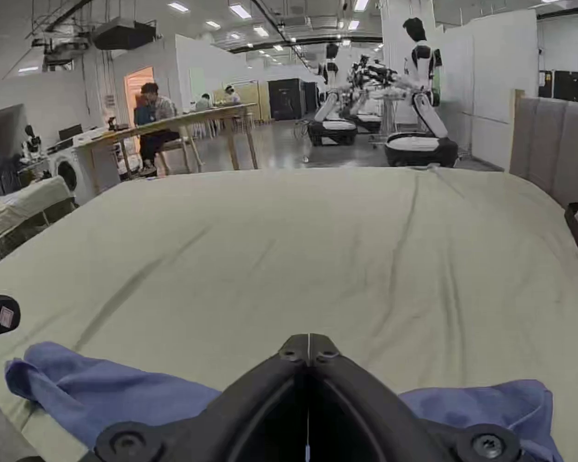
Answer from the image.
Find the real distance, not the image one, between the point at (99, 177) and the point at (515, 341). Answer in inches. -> About 124.1 inches, straight-line.
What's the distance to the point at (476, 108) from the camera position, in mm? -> Depth: 2332 millimetres.
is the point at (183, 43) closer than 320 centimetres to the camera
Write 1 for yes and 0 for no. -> 0
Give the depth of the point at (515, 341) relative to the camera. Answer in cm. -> Approximately 24.9 centimetres.
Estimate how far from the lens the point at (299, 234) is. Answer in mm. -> Close to 581 millimetres.
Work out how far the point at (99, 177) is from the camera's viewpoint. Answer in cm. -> That's 227.2 centimetres.
